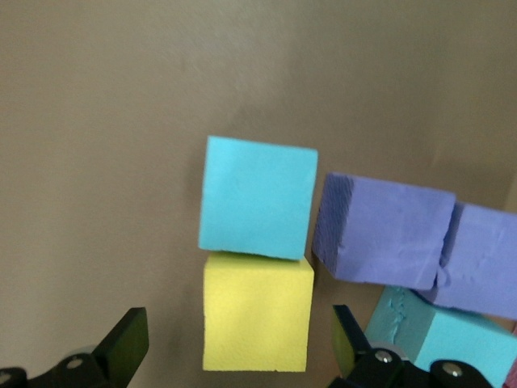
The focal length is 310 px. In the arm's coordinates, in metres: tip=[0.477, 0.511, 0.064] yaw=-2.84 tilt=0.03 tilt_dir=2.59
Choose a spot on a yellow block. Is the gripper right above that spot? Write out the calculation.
Yellow block: at (257, 297)
Spot straight below the gripper: (239, 309)
Offset right in the picture: about 0.009 m
Offset up in the picture: about 0.009 m
Picture right, in the arm's axes = (cos(yaw), sin(yaw)) = (cos(-2.84), sin(-2.84)) = (-0.955, -0.297)
Picture up, in the arm's axes = (-sin(yaw), cos(yaw)) = (0.297, -0.955)
Move = offset right * picture right + offset up * picture up = 0.009 * (-0.955, -0.297) + 0.009 * (0.297, -0.955) = (-0.006, -0.011) m
New position = tip + move = (0.477, 0.511) + (-0.006, -0.011) = (0.471, 0.500) m
Distance to move = sqrt((-0.006)^2 + (-0.011)^2) = 0.013 m
Lined up (within 0.02 m)? 0.013 < 0.02, so yes
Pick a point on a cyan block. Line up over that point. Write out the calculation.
Cyan block: at (259, 183)
Spot straight below the gripper: (239, 309)
Offset right in the picture: about 0.011 m
Offset up in the picture: about 0.065 m
Picture right, in the arm's axes = (cos(yaw), sin(yaw)) = (cos(-2.84), sin(-2.84)) = (-0.955, -0.297)
Picture up, in the arm's axes = (-sin(yaw), cos(yaw)) = (0.297, -0.955)
Move = offset right * picture right + offset up * picture up = 0.011 * (-0.955, -0.297) + 0.065 * (0.297, -0.955) = (0.009, -0.065) m
New position = tip + move = (0.477, 0.511) + (0.009, -0.065) = (0.486, 0.446) m
Distance to move = sqrt(0.009^2 + (-0.065)^2) = 0.066 m
Lined up before moving (within 0.02 m)? 0.066 >= 0.02, so no
